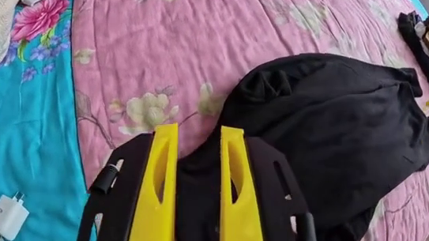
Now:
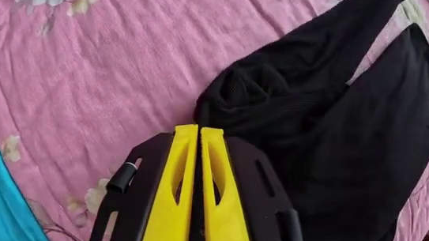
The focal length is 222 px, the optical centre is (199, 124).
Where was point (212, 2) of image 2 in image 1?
[251, 23]
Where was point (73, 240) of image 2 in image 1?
[100, 130]
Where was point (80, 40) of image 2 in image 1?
[163, 14]
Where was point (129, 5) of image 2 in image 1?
[199, 6]
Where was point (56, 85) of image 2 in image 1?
[137, 30]
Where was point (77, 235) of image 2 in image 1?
[105, 128]
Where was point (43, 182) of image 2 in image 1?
[99, 83]
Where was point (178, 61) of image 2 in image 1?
[221, 45]
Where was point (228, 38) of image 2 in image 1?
[256, 44]
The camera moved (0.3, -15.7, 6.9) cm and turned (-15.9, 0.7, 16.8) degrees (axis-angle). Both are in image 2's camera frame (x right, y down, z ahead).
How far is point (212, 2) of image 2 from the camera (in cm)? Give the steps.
In image 1: (251, 23)
Lens distortion: too large to triangulate
Depth ≈ 24.7 cm
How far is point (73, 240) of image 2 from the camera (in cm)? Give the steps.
In image 1: (100, 130)
Lens distortion: too large to triangulate
Depth ≈ 20.3 cm
